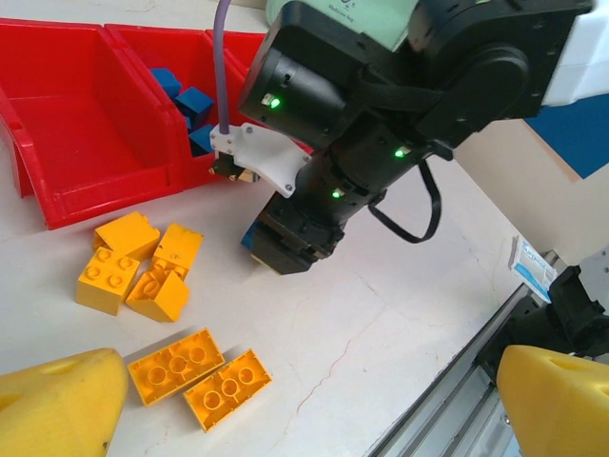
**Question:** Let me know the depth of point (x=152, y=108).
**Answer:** Maybe 33.4 centimeters.

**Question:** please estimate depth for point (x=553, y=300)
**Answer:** That's 45.2 centimeters.

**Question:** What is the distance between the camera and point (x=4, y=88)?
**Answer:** I'd say 35.2 centimeters.

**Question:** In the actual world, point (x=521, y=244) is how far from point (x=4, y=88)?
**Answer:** About 76.4 centimeters, straight-line.

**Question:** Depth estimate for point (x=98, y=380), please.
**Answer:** Depth: 8.4 centimeters.

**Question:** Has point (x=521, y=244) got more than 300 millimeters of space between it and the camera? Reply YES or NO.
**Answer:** YES.

